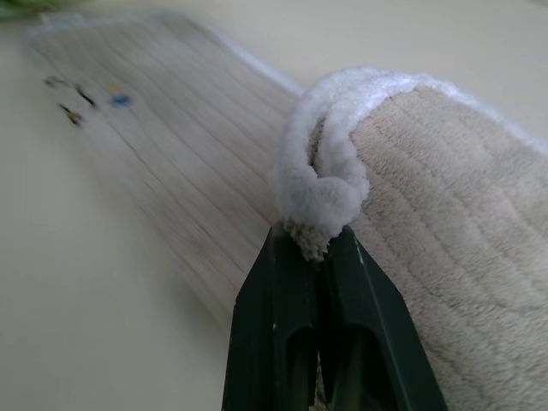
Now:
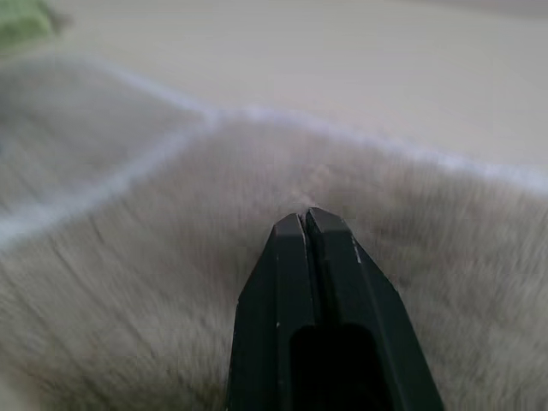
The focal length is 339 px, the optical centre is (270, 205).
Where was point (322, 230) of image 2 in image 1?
on the gripper
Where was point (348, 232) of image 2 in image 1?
on the gripper
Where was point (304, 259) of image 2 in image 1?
on the gripper
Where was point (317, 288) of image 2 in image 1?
on the gripper
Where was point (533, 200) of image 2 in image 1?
out of view
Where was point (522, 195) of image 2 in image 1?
out of view
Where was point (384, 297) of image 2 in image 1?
on the gripper
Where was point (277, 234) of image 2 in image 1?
on the gripper
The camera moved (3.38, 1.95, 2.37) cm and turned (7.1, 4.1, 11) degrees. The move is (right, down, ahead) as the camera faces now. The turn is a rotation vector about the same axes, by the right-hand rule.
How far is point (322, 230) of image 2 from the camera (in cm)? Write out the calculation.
Same point in image 1: it moves with the camera, so can't triangulate
Estimated depth ≈ 7.5 cm
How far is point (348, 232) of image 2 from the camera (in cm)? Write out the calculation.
Same point in image 1: it moves with the camera, so can't triangulate
Estimated depth ≈ 7.4 cm
